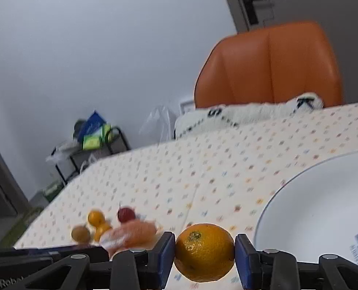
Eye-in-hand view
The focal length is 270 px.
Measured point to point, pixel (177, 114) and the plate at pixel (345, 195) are 1.64 meters apart.
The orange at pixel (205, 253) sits 0.12 meters from the camera.
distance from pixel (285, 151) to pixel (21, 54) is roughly 2.40 meters
